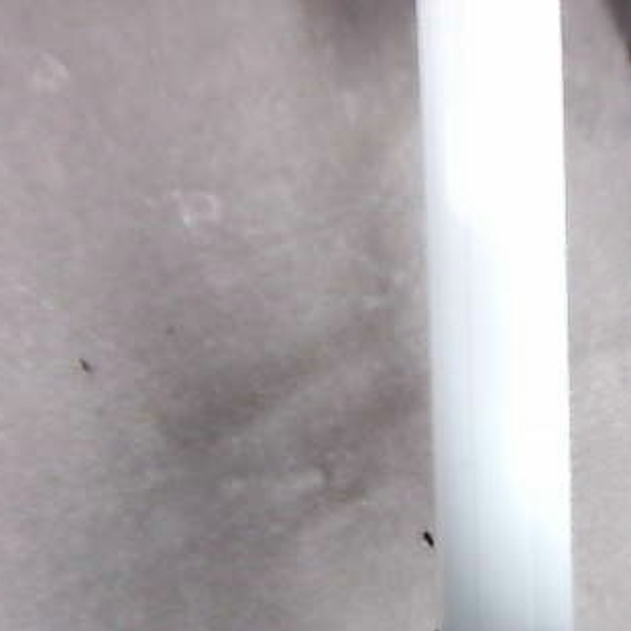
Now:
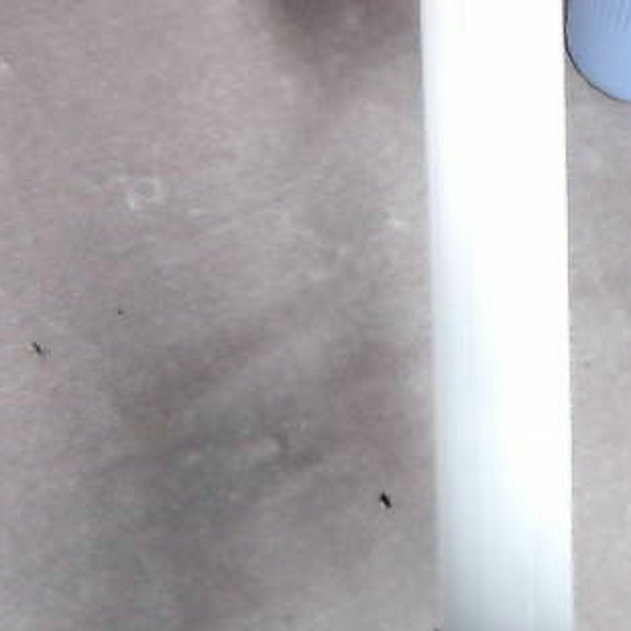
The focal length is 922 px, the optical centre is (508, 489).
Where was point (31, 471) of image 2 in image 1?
[72, 491]
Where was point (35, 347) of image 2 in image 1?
[83, 363]
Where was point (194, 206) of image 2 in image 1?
[249, 224]
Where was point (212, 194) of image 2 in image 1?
[268, 212]
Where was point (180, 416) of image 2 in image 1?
[224, 441]
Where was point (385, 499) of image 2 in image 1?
[428, 538]
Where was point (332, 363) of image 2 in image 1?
[381, 394]
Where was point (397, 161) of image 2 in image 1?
hidden
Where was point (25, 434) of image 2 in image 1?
[68, 453]
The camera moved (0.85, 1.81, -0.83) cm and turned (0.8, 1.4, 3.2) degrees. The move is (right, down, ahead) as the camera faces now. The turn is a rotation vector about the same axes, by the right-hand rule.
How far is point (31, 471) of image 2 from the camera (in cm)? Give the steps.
In image 1: (72, 491)
Lens distortion: small
Corrected for the turn = (72, 491) rotated by (-0.8, -1.4, -3.2) degrees = (45, 529)
Shift in y = 529 - 471 = 58 px
Pixels from centre = 529 - 489 = 40 px
Depth = (focal length * move down - pixels from centre * move ahead) / shift = (922 * 1.81 - 40 * (-0.83)) / 58 = (1668.82 - (-33.2)) / 58 = 1702.02 / 58 = 29.3 cm
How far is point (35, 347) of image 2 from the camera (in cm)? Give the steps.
In image 1: (83, 363)
Lens distortion: small
Corrected for the turn = (83, 363) rotated by (-0.8, -1.4, -3.2) degrees = (50, 399)
Shift in y = 399 - 347 = 52 px
Pixels from centre = 399 - 489 = -90 px
Depth = (focal length * move down - pixels from centre * move ahead) / shift = (922 * 1.81 - (-90) * (-0.83)) / 52 = (1668.82 - 74.7) / 52 = 1594.12 / 52 = 30.7 cm
